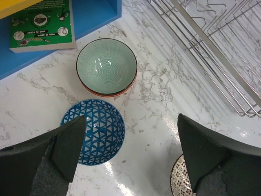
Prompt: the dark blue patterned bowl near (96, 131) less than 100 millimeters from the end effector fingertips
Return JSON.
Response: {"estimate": false}

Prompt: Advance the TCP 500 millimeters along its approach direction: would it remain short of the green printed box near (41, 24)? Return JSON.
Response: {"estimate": false}

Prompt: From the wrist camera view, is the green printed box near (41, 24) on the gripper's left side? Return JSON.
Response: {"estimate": true}

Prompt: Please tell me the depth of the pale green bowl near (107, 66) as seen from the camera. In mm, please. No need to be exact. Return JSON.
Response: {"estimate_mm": 343}

